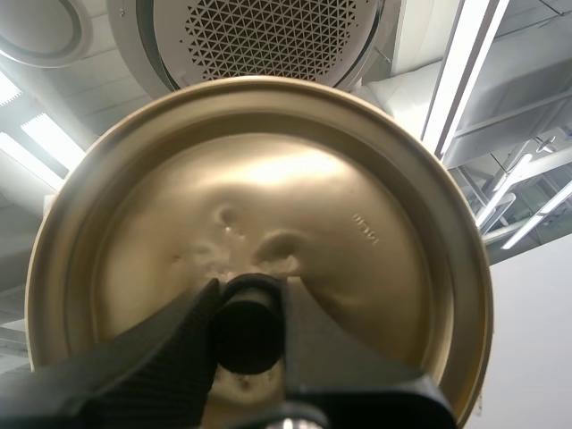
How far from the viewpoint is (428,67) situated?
2492 millimetres

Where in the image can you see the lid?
[357, 215]

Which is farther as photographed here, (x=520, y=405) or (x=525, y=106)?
(x=525, y=106)

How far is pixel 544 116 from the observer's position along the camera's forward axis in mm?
2544

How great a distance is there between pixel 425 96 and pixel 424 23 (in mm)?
455

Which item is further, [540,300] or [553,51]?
[553,51]

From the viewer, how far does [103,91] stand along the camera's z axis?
2.15m

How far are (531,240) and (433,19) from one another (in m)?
3.17

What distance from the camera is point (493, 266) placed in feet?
1.90

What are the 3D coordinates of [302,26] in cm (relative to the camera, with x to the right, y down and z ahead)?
(1.2, -21.6, 39.8)

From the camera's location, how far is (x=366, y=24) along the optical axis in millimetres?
413

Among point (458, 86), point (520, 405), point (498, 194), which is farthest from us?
point (498, 194)

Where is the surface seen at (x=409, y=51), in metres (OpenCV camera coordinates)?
(0.801, -1.108, 2.355)

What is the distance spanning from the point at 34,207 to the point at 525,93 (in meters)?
3.23

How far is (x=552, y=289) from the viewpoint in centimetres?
55.4

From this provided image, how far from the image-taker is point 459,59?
1.65m

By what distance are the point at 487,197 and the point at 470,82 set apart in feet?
10.22

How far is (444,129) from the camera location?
84.88 inches
